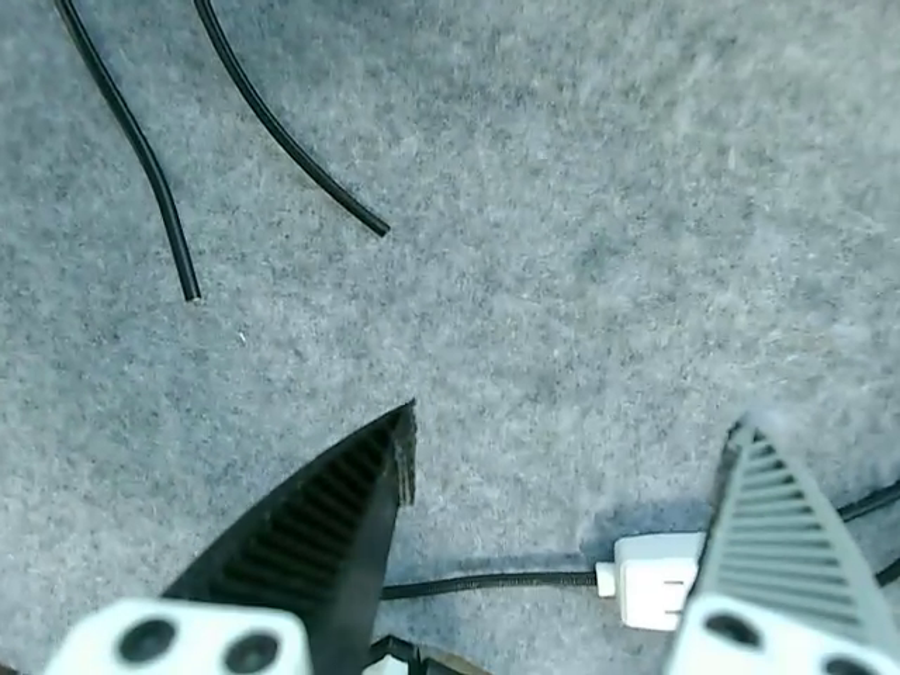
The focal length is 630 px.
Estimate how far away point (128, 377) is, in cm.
29.7
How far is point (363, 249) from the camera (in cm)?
26.2
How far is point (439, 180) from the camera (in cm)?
25.1
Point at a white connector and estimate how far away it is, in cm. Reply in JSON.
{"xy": [651, 575], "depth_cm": 23.2}
